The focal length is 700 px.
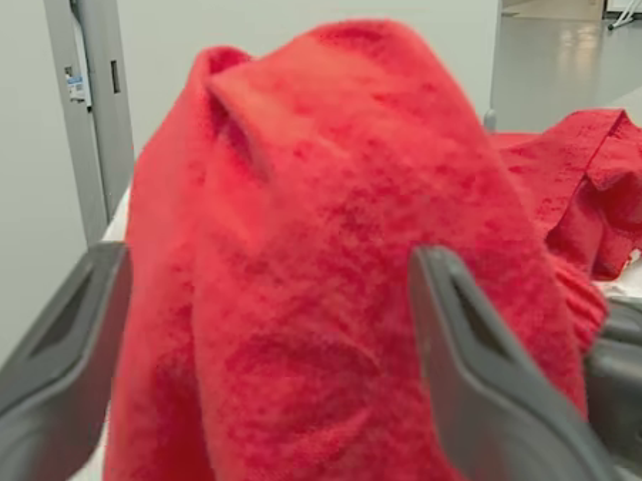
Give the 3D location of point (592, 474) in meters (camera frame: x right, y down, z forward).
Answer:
(0.026, 0.023, 0.071)

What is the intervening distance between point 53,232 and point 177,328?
63.6 centimetres

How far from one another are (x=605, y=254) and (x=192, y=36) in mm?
516

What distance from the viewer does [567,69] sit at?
3.182 metres

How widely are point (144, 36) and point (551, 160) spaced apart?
456 millimetres

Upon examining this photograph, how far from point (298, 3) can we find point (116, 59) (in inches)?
12.19

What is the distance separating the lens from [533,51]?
3.537 m

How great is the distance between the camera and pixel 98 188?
2.441ft

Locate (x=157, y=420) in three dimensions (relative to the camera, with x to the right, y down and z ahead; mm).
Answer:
(-29, 32, 122)

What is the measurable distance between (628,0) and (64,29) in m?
4.015

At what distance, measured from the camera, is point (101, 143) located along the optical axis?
73.5 cm

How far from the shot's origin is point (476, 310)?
92 millimetres

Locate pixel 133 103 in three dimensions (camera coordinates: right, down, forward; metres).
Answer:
(-0.206, -0.152, 0.754)

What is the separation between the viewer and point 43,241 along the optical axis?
697 mm

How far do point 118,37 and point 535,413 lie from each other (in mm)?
721

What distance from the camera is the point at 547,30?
3.969 meters

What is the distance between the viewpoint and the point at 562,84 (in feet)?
9.710

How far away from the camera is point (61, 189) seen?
705mm
